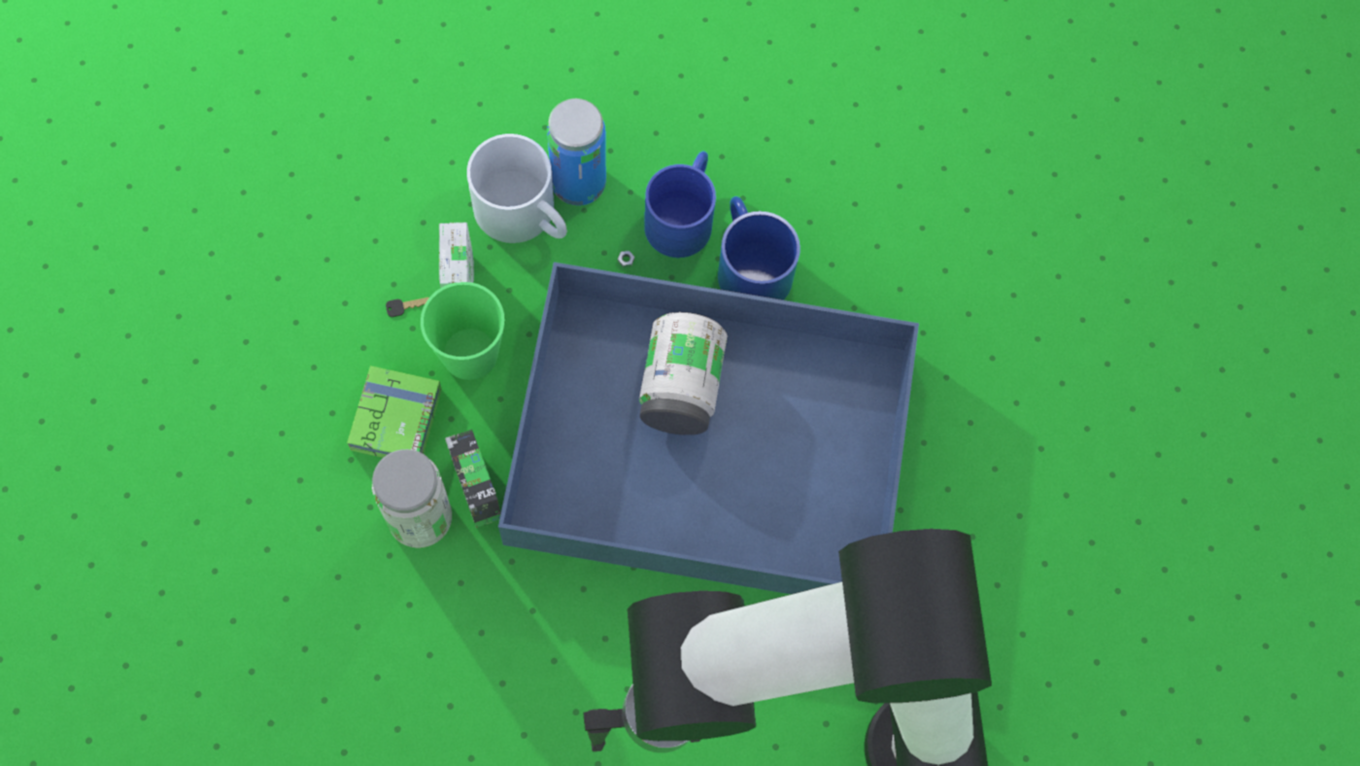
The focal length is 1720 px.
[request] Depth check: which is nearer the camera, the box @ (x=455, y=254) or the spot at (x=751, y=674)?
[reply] spot at (x=751, y=674)
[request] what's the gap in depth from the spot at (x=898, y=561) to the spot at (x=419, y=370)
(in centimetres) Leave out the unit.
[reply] 81
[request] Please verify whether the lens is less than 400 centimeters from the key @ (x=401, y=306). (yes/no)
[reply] Yes.
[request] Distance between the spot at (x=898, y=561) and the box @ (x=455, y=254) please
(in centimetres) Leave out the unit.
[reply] 89
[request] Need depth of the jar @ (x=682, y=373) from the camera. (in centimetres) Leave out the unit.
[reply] 181
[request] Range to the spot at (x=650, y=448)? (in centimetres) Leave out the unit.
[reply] 187
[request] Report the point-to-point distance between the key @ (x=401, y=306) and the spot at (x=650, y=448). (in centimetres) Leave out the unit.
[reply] 32
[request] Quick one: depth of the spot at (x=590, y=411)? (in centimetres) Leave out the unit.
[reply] 188
